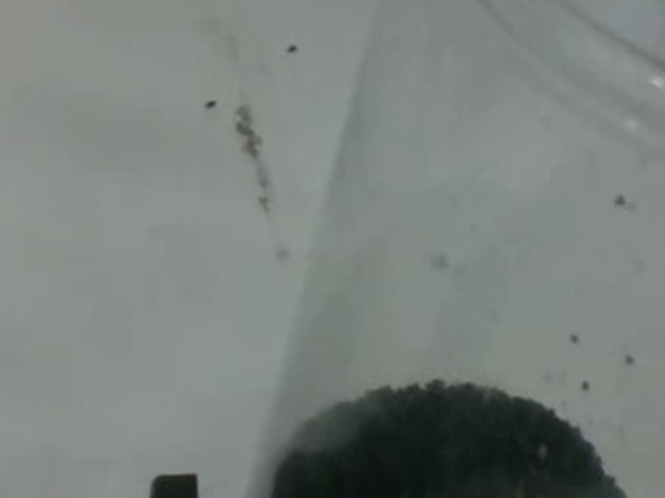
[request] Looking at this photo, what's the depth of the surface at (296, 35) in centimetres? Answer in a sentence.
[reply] In this image, the depth of the surface at (296, 35) is roughly 36.1 cm.
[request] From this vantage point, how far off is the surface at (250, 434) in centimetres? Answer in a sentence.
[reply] Along the camera's viewing axis, the surface at (250, 434) is 26.5 cm out.
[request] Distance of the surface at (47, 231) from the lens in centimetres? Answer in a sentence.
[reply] Looking through the camera, the surface at (47, 231) is about 29.3 cm away.
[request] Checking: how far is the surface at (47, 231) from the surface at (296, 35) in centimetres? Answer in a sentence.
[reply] Taking depth into account, the surface at (47, 231) and the surface at (296, 35) are 10.8 cm apart.
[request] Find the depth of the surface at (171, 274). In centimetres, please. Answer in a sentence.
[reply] The range from the camera to the surface at (171, 274) is 29.1 cm.
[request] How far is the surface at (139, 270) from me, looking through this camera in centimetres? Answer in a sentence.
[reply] Looking through the camera, the surface at (139, 270) is about 29.0 cm away.
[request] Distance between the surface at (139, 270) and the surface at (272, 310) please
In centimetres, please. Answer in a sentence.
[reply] The distance of the surface at (139, 270) from the surface at (272, 310) is about 3.3 cm.
